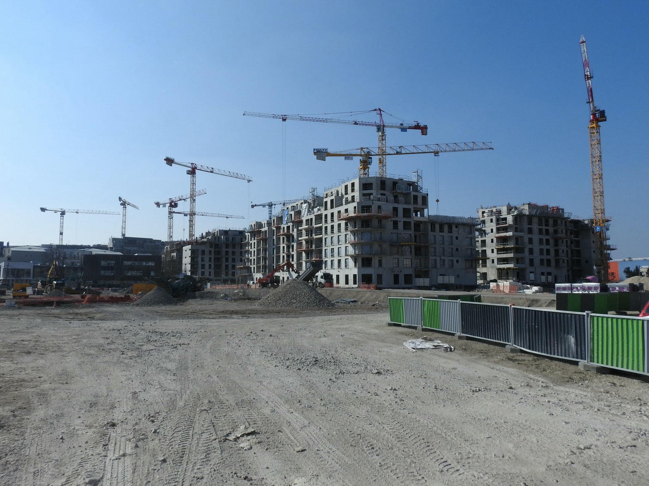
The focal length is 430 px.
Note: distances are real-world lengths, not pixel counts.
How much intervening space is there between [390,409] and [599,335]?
645cm

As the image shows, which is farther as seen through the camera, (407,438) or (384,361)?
(384,361)

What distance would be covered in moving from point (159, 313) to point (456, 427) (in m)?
33.0

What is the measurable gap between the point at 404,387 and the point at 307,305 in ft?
113

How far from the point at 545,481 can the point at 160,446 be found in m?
5.10

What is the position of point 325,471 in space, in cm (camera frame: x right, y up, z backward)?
(1, -288, -545)

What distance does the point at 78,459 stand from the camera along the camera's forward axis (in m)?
5.82

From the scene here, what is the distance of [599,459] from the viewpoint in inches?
229

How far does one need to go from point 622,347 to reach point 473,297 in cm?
1520

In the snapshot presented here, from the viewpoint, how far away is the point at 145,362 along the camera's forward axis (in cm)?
1283

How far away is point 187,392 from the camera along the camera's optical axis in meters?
9.34

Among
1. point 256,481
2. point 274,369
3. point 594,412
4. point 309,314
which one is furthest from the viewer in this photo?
point 309,314

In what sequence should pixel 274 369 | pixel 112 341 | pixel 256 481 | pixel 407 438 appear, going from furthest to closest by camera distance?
pixel 112 341 > pixel 274 369 > pixel 407 438 > pixel 256 481

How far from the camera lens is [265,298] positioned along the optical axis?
154ft

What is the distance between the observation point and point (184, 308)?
43281mm

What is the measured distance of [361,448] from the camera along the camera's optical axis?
20.2 feet

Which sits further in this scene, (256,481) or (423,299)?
(423,299)

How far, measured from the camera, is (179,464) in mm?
5652

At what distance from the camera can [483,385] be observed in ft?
32.6

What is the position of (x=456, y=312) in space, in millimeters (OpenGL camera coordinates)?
(5226, -2737, -17172)

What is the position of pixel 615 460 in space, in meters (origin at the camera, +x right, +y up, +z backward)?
(3.85, -2.89, -5.75)

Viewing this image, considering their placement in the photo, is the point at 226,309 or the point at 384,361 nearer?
the point at 384,361

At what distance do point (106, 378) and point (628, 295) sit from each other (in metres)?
27.9
